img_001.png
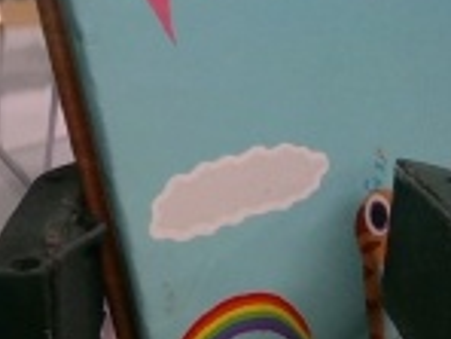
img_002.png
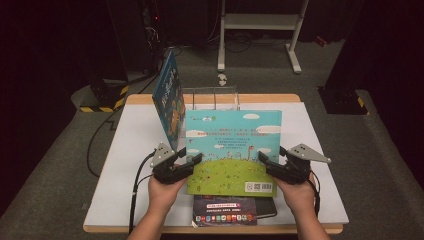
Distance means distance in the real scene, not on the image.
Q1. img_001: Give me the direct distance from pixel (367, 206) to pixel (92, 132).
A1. about 5.5 centimetres

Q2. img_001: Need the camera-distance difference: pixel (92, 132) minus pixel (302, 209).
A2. about -2.1 centimetres

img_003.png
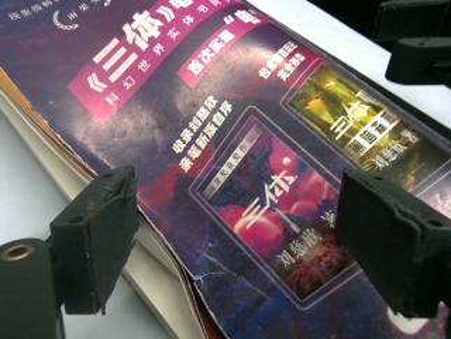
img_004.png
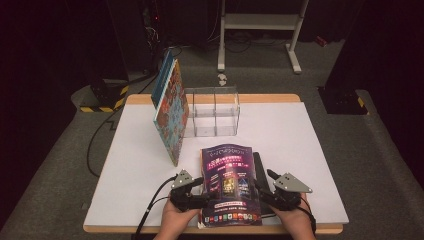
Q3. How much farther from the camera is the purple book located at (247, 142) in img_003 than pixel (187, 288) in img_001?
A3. 5.9 centimetres

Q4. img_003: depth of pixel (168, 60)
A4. about 16.2 centimetres

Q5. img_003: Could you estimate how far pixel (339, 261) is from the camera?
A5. about 12.3 centimetres

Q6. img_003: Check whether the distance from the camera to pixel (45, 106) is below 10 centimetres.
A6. no

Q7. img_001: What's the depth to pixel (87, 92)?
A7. about 8.2 centimetres

